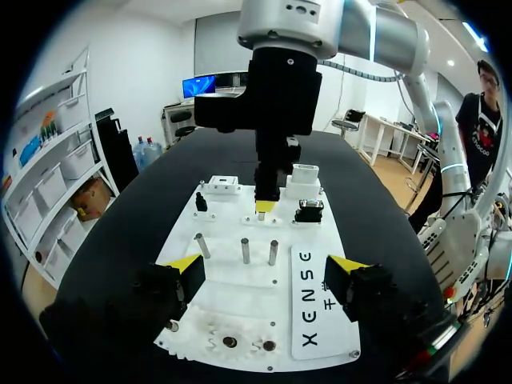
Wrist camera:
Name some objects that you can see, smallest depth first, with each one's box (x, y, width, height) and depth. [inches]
white assembly board: [154, 184, 206, 189], 5.9 in
metal peg: [269, 240, 9, 26], 6.4 in
metal peg: [241, 238, 9, 26], 6.5 in
metal peg: [195, 233, 16, 26], 6.6 in
white socket block: [292, 164, 27, 20], 11.0 in
white socket block: [285, 175, 36, 24], 11.6 in
white desk: [358, 114, 72, 60], 67.6 in
black stool: [170, 110, 26, 31], 72.8 in
computer monitor: [182, 76, 33, 22], 91.0 in

